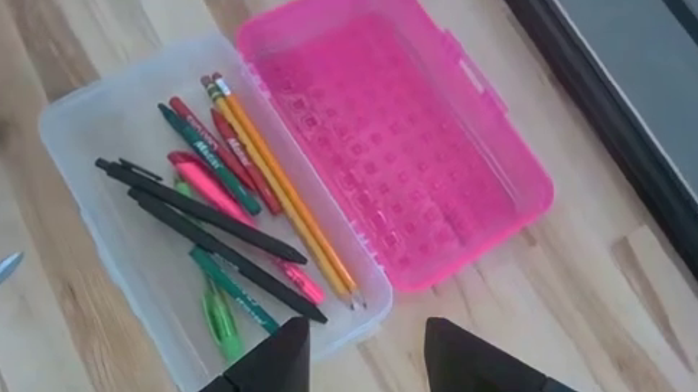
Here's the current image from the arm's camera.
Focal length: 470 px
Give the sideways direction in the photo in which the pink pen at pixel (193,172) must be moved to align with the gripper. Right
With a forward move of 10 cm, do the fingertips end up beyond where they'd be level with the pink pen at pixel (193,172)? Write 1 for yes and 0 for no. 0
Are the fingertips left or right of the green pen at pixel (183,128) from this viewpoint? Right
